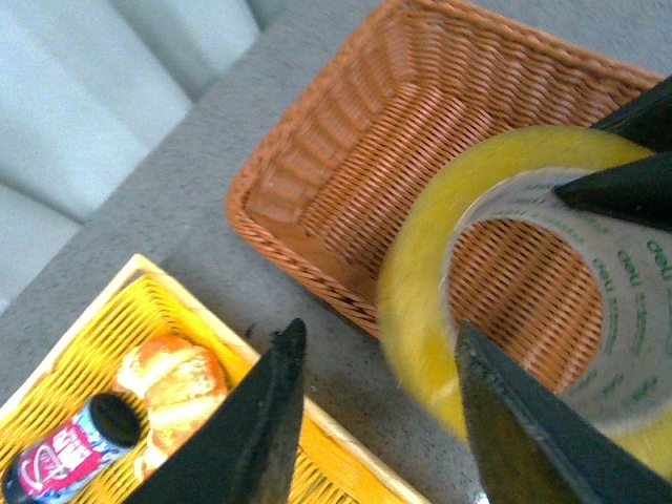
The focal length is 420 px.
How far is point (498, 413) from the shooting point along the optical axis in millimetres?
77

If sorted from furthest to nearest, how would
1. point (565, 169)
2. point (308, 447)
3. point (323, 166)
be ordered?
1. point (323, 166)
2. point (308, 447)
3. point (565, 169)

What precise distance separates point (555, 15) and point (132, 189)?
427 mm

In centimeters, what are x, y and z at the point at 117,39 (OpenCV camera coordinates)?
(-18.2, -18.2, 34.5)

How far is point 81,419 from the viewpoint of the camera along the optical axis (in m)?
0.28

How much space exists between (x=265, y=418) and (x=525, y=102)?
13.10 inches

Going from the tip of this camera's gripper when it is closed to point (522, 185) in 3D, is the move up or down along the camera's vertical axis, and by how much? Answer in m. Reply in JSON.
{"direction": "up", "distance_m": 0.043}

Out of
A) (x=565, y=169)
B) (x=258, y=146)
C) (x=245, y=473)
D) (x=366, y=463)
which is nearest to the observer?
(x=245, y=473)

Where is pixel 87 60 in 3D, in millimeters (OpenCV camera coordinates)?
(-199, -159, 332)

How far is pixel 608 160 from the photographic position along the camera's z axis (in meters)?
0.14

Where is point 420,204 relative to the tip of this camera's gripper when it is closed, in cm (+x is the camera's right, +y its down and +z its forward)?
(1.7, -3.6, 3.4)

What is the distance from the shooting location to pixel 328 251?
1.074ft

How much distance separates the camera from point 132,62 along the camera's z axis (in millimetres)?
366

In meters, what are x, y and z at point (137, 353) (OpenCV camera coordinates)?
(-0.139, 0.067, 0.293)

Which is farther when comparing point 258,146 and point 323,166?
point 323,166

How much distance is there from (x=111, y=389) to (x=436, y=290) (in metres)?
0.30

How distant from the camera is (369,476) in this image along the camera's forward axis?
0.761 feet

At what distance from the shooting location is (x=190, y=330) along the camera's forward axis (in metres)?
0.30

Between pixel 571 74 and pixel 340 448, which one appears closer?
pixel 340 448

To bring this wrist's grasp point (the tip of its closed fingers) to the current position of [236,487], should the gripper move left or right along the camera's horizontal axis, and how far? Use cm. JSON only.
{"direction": "left", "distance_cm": 2.4}

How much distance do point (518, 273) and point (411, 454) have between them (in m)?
0.15

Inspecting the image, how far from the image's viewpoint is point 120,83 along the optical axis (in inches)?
14.32

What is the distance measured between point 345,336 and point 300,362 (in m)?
0.23

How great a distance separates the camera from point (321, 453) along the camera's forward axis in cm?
26.3

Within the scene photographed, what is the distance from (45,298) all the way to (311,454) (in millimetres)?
291

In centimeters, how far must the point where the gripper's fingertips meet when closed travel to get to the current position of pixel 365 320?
15.2

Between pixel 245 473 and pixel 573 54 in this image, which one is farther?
pixel 573 54
